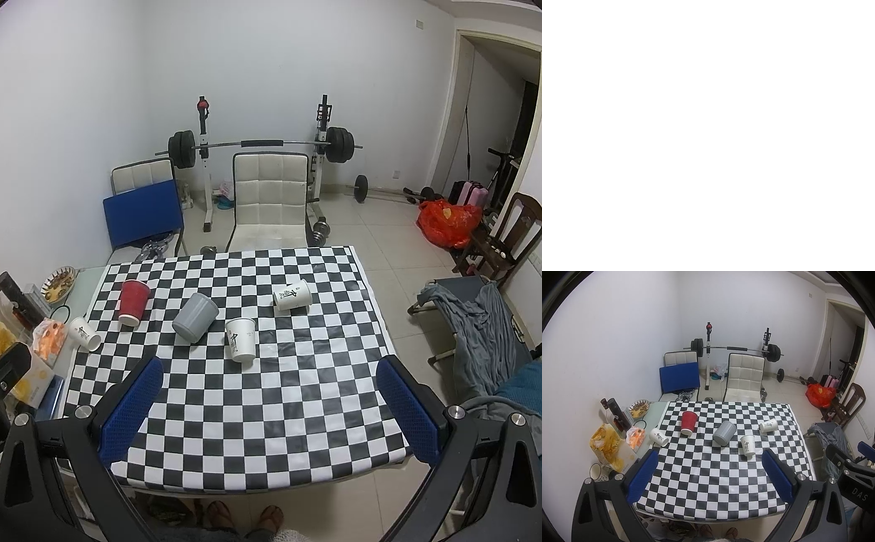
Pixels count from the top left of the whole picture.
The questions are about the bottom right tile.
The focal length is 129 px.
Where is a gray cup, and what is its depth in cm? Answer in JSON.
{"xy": [724, 433], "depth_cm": 59.3}
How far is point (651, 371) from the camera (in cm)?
110.9
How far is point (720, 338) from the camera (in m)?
2.040
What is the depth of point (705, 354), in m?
2.209
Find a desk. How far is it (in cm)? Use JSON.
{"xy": [708, 479], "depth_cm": 50.6}
